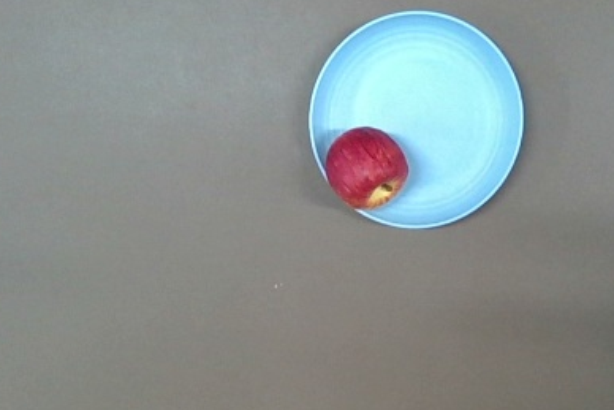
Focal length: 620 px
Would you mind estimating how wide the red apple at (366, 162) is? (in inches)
2.8
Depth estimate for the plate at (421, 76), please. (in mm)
582
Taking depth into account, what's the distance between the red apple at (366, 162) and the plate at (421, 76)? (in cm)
11.2
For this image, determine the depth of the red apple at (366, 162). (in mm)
535
